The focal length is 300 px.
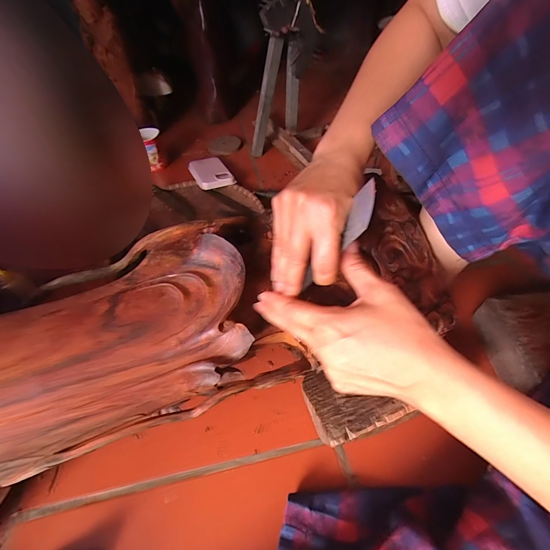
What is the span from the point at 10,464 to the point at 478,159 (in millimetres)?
477

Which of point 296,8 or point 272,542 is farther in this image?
point 296,8

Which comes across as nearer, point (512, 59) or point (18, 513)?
point (512, 59)

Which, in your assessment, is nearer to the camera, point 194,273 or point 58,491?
point 194,273

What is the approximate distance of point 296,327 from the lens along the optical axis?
0.260 meters

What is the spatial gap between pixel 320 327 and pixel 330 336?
0.038ft

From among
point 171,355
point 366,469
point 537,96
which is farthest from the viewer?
point 366,469

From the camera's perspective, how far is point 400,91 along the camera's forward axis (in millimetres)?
287

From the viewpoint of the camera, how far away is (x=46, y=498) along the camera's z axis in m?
0.367

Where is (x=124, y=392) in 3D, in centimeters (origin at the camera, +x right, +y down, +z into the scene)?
(-14.1, 11.0, 27.7)

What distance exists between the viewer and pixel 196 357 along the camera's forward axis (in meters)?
0.293

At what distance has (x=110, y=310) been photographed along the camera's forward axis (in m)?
0.293

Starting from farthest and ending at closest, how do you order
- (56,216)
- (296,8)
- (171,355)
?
(56,216) → (296,8) → (171,355)

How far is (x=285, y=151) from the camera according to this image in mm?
822

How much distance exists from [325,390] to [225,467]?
16.0 centimetres

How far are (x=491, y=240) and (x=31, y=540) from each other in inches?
24.06

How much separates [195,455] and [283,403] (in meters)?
0.132

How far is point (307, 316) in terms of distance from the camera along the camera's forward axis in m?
0.248

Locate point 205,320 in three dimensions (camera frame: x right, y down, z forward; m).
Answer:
(-0.069, 0.044, 0.290)

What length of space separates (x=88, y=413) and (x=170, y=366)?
7.8cm

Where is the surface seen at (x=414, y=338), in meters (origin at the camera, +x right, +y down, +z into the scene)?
(0.100, 0.046, 0.212)

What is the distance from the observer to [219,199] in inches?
27.92

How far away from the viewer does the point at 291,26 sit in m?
0.595
